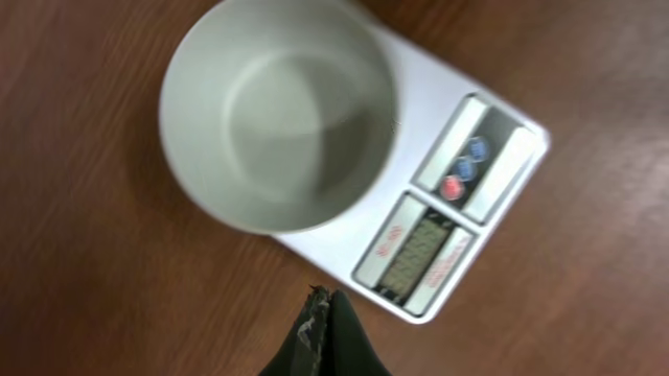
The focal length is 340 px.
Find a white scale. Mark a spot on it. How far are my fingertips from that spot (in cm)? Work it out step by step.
Where the fingertips would meet: at (331, 308), depth ~ 9.5 cm
White scale: at (400, 245), depth ~ 22.1 cm
Ahead = object depth - fingertip depth = 22.1 - 9.5 = 12.6 cm
Right of the fingertips ~ 4.4 cm
Down from the fingertips ~ 0.4 cm
Distance = sqrt(ahead**2 + right**2 + down**2) = sqrt(12.6**2 + 4.4**2 + 0.4**2) = 13.4 cm
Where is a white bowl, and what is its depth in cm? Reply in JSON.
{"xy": [279, 106], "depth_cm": 20.8}
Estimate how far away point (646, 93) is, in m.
0.220
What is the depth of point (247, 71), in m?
0.206
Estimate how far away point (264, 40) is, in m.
0.195
